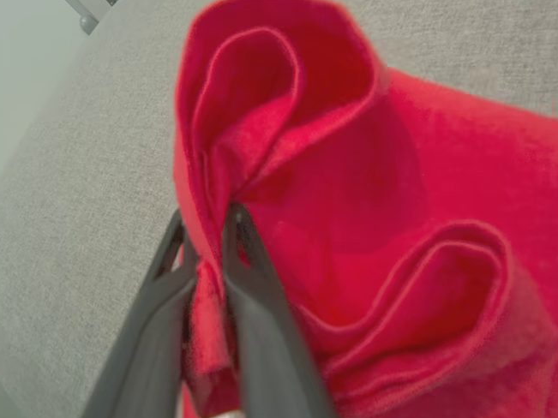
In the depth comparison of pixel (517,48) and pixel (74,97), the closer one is pixel (517,48).
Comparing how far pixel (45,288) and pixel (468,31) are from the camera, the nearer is pixel (468,31).
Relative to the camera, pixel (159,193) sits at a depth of 27.2 centimeters.
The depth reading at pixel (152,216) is 26.6 centimeters.
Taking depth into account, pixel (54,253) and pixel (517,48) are 31.8 centimeters apart.
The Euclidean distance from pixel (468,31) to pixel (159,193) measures 19.4 centimeters.
